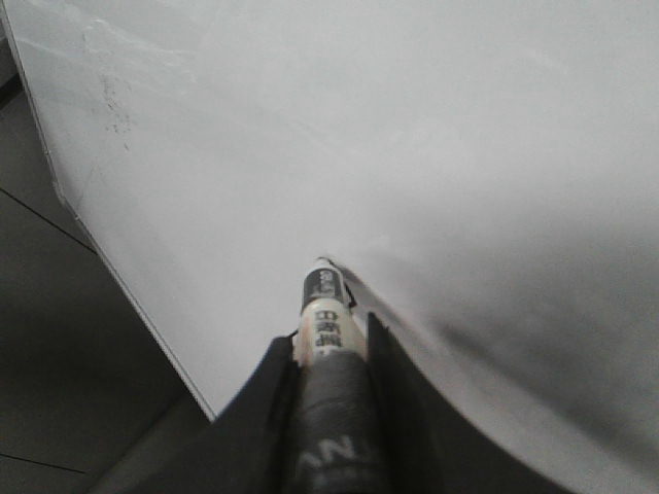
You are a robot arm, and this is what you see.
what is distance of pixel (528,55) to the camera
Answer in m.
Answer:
Somewhere near 0.117 m.
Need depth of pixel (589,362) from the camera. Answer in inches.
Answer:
The camera is 5.2 in from pixel (589,362).
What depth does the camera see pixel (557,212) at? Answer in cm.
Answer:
12.5 cm or so.
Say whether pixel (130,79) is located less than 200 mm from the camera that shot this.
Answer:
no
